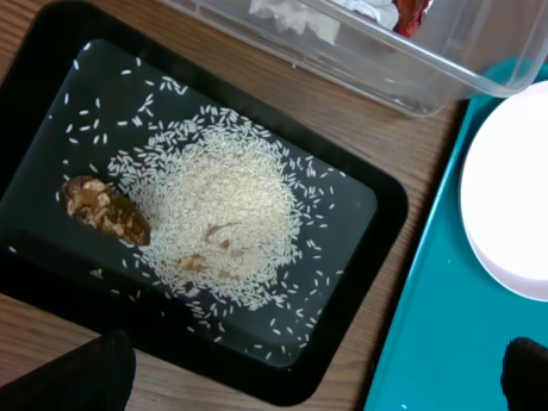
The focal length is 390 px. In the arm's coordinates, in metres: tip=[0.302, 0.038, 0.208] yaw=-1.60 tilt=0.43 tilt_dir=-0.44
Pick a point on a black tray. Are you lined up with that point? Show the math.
Black tray: pixel (31, 260)
Where the gripper would land: (270, 241)
Offset right in the image ≈ -0.171 m
Offset up in the image ≈ -0.012 m
Image right, in the arm's axes = (cos(yaw), sin(yaw)) = (cos(-1.60), sin(-1.60)) = (-0.029, -1.000)
Image up, in the arm's axes = (-sin(yaw), cos(yaw)) = (1.000, -0.029)
Move = offset right × image right + offset up × image up = -0.171 × (-0.029, -1.000) + (-0.012) × (1.000, -0.029) = (-0.007, 0.171) m
Target = tip + move = (0.302, 0.038) + (-0.007, 0.171) = (0.295, 0.209) m
Length of the move = √((-0.007)² + 0.171²) = 0.171 m
Lined up (within 0.02 m)? 0.171 ≥ 0.02, so no
